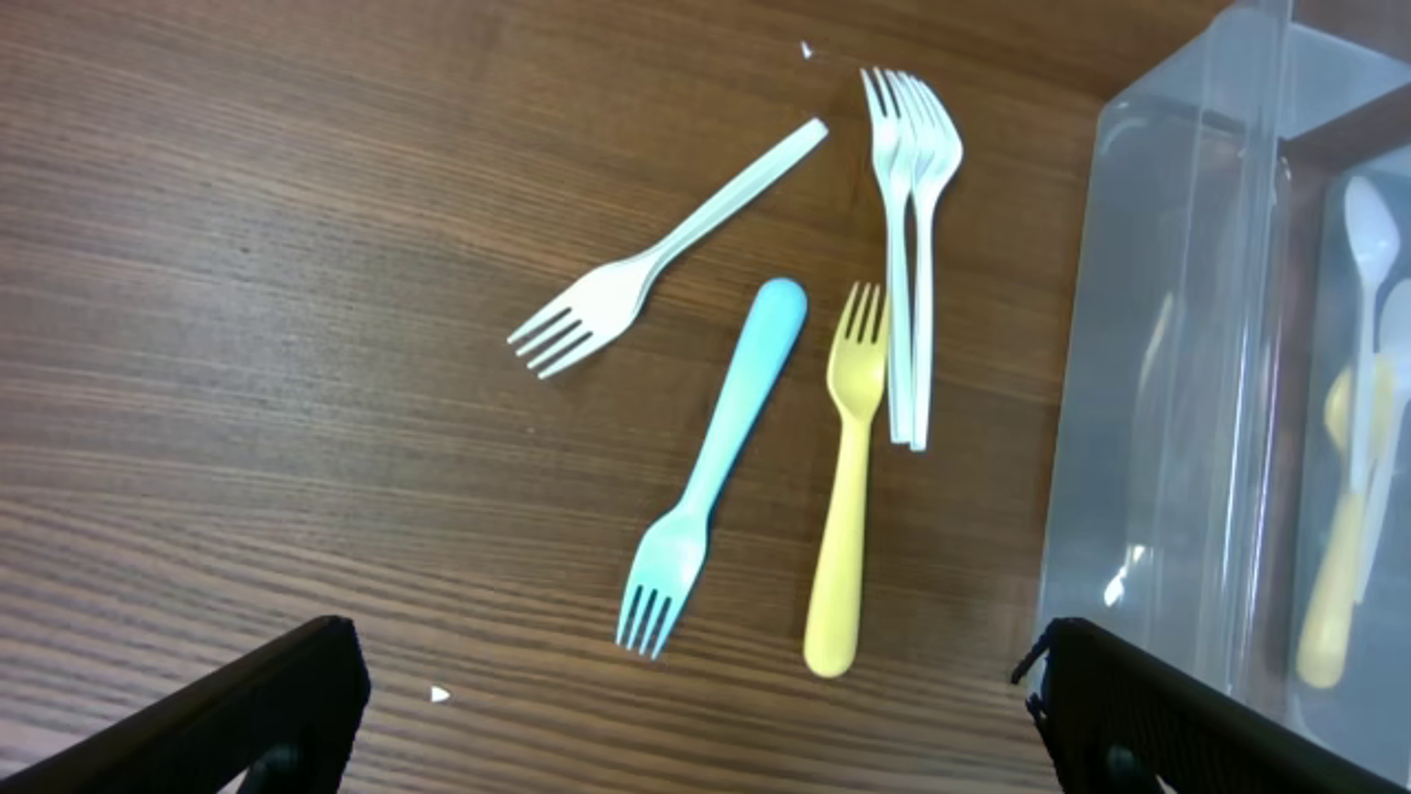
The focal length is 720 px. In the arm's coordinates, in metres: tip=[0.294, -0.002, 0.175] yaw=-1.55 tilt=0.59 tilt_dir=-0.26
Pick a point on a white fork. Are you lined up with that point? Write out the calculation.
White fork: pixel (585, 318)
Where the gripper would land: (615, 535)
Error right in the image ≈ -0.014 m
Error up in the image ≈ 0.084 m
Image right, in the arm's axes = (cos(yaw), sin(yaw)) = (cos(-1.55), sin(-1.55)) = (0.021, -1.000)
Image up, in the arm's axes = (-sin(yaw), cos(yaw)) = (1.000, 0.021)
Move = error right · image right + error up · image up = -0.014 · (0.021, -1.000) + 0.084 · (1.000, 0.021) = (0.084, 0.016) m
Target = tip + move = (0.294, -0.002) + (0.084, 0.016) = (0.378, 0.014) m
Distance to move = √(0.084² + 0.016²) = 0.086 m
Lined up (within 0.02 m)? 0.086 ≥ 0.02, so no
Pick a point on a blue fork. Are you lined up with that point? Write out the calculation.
Blue fork: pixel (673, 543)
Where the gripper would land: (615, 535)
Error right in the image ≈ 0.022 m
Error up in the image ≈ -0.002 m
Image right, in the arm's axes = (cos(yaw), sin(yaw)) = (cos(-1.55), sin(-1.55)) = (0.021, -1.000)
Image up, in the arm's axes = (-sin(yaw), cos(yaw)) = (1.000, 0.021)
Move = error right · image right + error up · image up = 0.022 · (0.021, -1.000) + (-0.002) · (1.000, 0.021) = (-0.002, -0.022) m
Target = tip + move = (0.294, -0.002) + (-0.002, -0.022) = (0.292, -0.024) m
Distance to move = √((-0.002)² + (-0.022)²) = 0.022 m
Lined up (within 0.02 m)? 0.022 ≥ 0.02, so no
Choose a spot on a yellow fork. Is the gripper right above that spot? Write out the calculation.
Yellow fork: pixel (860, 340)
Where the gripper would land: (615, 535)
Error right in the image ≈ 0.102 m
Error up in the image ≈ 0.081 m
Image right, in the arm's axes = (cos(yaw), sin(yaw)) = (cos(-1.55), sin(-1.55)) = (0.021, -1.000)
Image up, in the arm's axes = (-sin(yaw), cos(yaw)) = (1.000, 0.021)
Move = error right · image right + error up · image up = 0.102 · (0.021, -1.000) + 0.081 · (1.000, 0.021) = (0.083, -0.100) m
Target = tip + move = (0.294, -0.002) + (0.083, -0.100) = (0.377, -0.102) m
Distance to move = √(0.083² + (-0.100)²) = 0.130 m
Lined up (within 0.02 m)? 0.130 ≥ 0.02, so no
